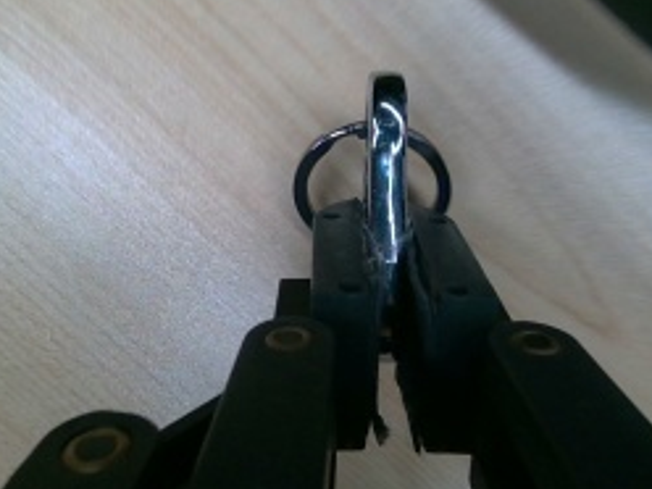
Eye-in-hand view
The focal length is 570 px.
**Report the depth value at the spot at pixel (164, 164).**
12 centimeters

**Can you tell how far the spot at pixel (40, 224) is from the camera?**
12 centimeters

**The spot at pixel (598, 59) is less than 20 centimeters from camera, true? (Y/N)**
Y

**How far away does the spot at pixel (329, 411) sit from the point where this was shot?**
6 centimeters

